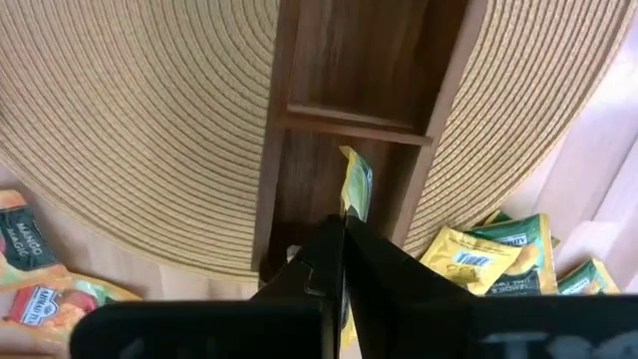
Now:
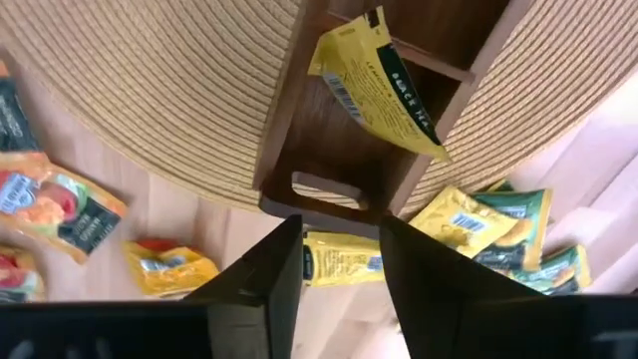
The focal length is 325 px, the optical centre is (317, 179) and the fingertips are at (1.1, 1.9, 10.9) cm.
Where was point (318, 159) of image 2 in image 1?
[310, 228]
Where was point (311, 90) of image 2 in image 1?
[292, 167]
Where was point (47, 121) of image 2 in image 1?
[62, 235]
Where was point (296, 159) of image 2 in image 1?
[288, 231]
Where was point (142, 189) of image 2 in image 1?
[154, 281]
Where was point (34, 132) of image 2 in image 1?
[51, 247]
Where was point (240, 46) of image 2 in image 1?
[223, 142]
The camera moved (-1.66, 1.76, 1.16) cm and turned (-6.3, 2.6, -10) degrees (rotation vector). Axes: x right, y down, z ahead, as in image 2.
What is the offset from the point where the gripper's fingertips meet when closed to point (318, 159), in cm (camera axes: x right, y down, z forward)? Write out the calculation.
In image 1: (310, 228)
Lens distortion: small
Without the rotation = (310, 228) rotated by (6.3, -2.6, 10) degrees = (290, 189)
Disparity in y = 189 − 159 = 30 px
Pixels from centre = 189 − 179 = 10 px
Depth = (focal length × move down − pixels from centre × move ahead) / disparity = (325 × 1.76 − 10 × 1.16) / 30 = (572 − 11.6) / 30 = 560.4 / 30 = 18.7 cm
Right of the camera = (x − centre x) × depth / focal length = (318 − 317) × 18.7 / 325 = 0.1 cm
Down from the camera = (y − centre y) × depth / focal length = (159 − 179) × 18.7 / 325 = -1.2 cm
From the fingertips = (right, down, depth) − fingertips = (0.1, -1.2, 18.7) − (1.1, 1.9, 10.9) = (-1.0, -3.1, 7.8) cm
Between the fingers? no
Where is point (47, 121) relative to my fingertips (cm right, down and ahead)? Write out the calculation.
In image 1: (62, 235)
Lens distortion: small
Without the rotation = (62, 235) rotated by (6.3, -2.6, 10) degrees = (36, 153)
Disparity in y = 153 − 121 = 32 px
Pixels from centre = 153 − 179 = -26 px
Depth = (focal length × move down − pixels from centre × move ahead) / disparity = (325 × 1.76 − (-26) × 1.16) / 32 = (572 − (-30.16)) / 32 = 602.16 / 32 = 18.8 cm
Right of the camera ≈ -15.9 cm
Down from the camera ≈ -3.4 cm
From the fingertips = (right, down, depth) − fingertips = (-15.9, -3.4, 18.8) − (1.1, 1.9, 10.9) = (-17.0, -5.3, 7.9) cm
Between the fingers? no
